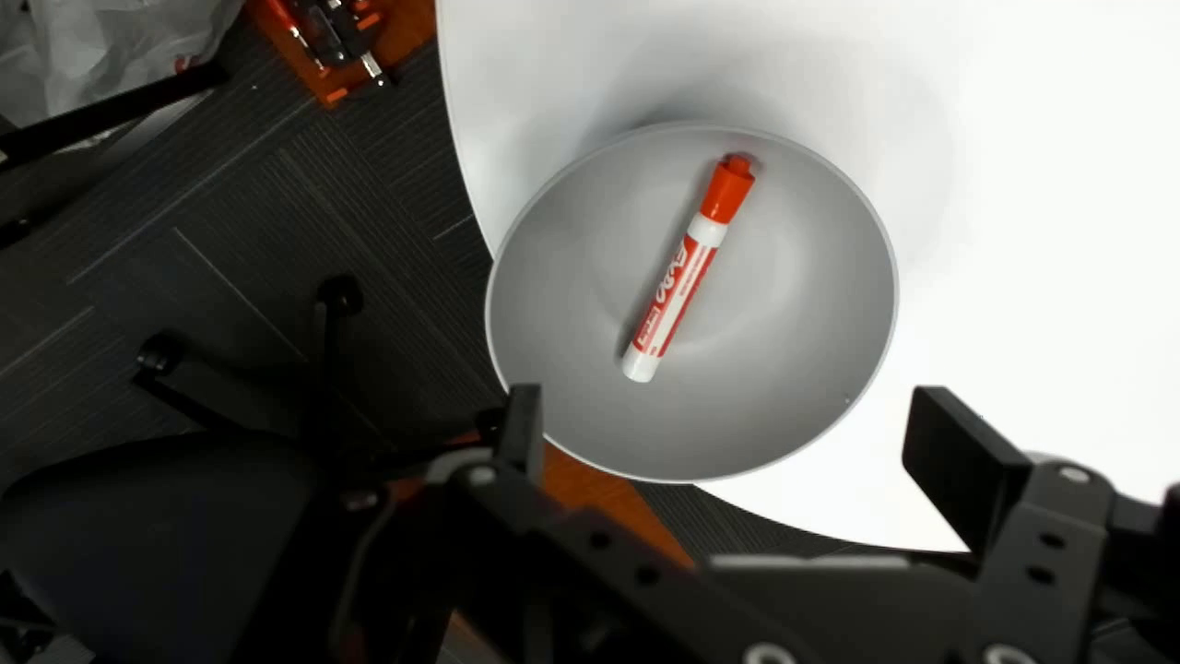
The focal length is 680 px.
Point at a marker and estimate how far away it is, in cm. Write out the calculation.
Pixel: (688, 267)
Endpoints: (634, 380), (743, 156)
Apparent size = sqrt((743 - 634)**2 + (380 - 156)**2) = 249 px
Real size ~ 11.7 cm
Distance from the camera = focal length * real size / apparent size = 680 * 11.7 / 249 = 32.0 cm
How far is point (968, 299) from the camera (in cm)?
34.8
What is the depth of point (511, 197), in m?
0.316
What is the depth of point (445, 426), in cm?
131.0
